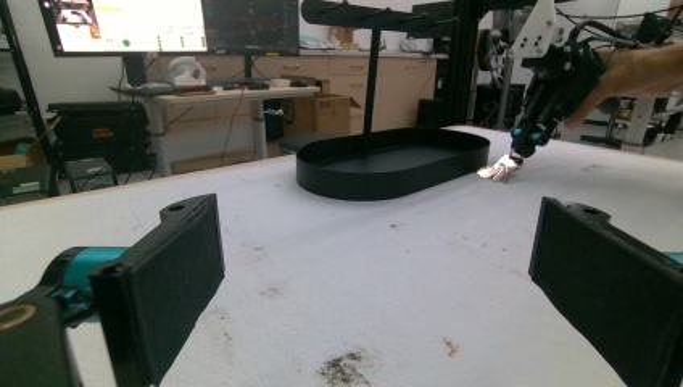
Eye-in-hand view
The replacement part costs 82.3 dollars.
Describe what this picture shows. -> A gripper's two jaws face a smudged white tabletop with a black oval tray and stand on it, while a person's hand is near another robotic device at the right and monitors and cabinets fill the background.
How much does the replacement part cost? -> The replacement part costs 82.3 dollars.
What's the distance from my viewpoint to the point at (498, 170)? -> 451 mm or so.
So how far is the point at (498, 170) from the tray at (387, 173)? -> About 177 mm, straight-line.
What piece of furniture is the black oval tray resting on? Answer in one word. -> Table
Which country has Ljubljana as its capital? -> Ljubljana is the capital of Slovenia.
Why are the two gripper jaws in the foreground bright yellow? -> The gripper jaws in the foreground are not yellow; they are black.
What depth would a depth sensor at the camera report for the surface at (322, 45)? -> It's 2309 mm away.
